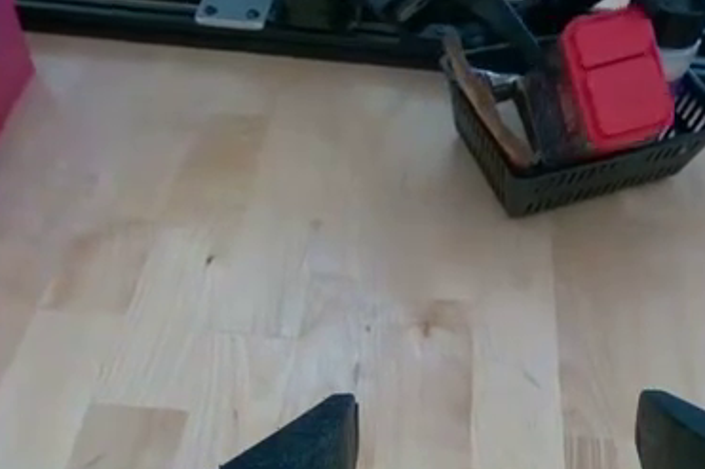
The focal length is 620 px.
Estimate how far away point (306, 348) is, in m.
0.32
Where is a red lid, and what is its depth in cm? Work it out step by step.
Position in the image: (618, 84)
Endpoints: (598, 13), (635, 143)
Apparent span = √((635 − 598)² + (143 − 13)²) = 135 px
Actual span ≈ 6.9 cm
Depth = focal length × actual span ÷ apparent span = 620 × 6.9 ÷ 135 = 31.7 cm
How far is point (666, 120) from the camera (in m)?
0.33
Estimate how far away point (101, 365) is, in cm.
31.0
